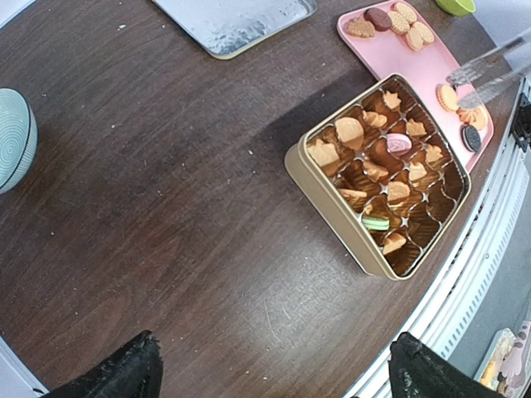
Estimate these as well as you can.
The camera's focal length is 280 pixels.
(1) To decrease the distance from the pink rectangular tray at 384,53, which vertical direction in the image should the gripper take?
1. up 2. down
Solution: 1
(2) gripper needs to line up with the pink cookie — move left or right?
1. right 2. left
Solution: 1
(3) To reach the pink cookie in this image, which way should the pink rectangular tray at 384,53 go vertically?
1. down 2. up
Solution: 1
